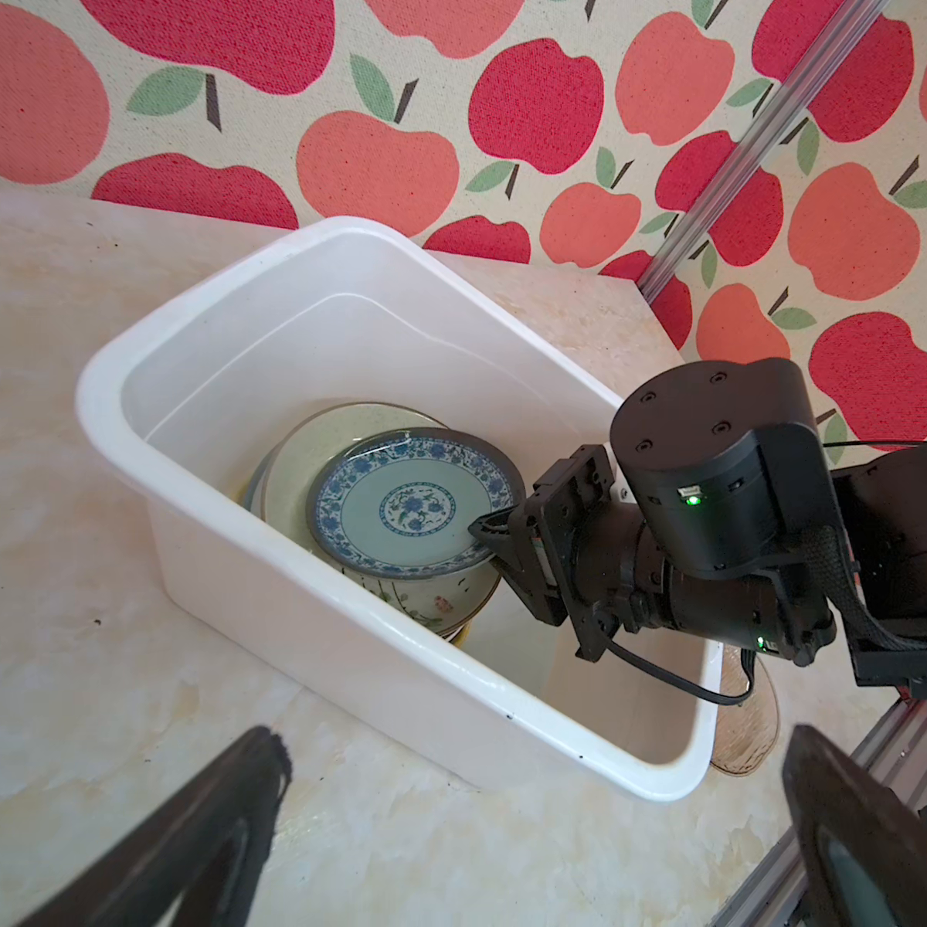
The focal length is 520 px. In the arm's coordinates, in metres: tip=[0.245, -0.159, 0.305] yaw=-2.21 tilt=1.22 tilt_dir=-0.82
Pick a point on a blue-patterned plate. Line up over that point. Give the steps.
Blue-patterned plate: at (415, 502)
Going straight down, the gripper lands at: (292, 874)
Offset right in the picture ~ 0.018 m
Offset up in the picture ~ 0.193 m
Picture right, in the arm's axes = (cos(yaw), sin(yaw)) = (cos(-2.21), sin(-2.21)) = (-0.597, -0.803)
Picture up, in the arm's axes = (-sin(yaw), cos(yaw)) = (0.803, -0.597)
Move = offset right * picture right + offset up * picture up = 0.018 * (-0.597, -0.803) + 0.193 * (0.803, -0.597) = (0.144, -0.130) m
Goal = tip + move = (0.245, -0.159) + (0.144, -0.130) = (0.389, -0.289) m
Length of the move = sqrt(0.144**2 + (-0.130)**2) = 0.194 m
Lined up before the move (within 0.02 m)? 0.194 >= 0.02, so no
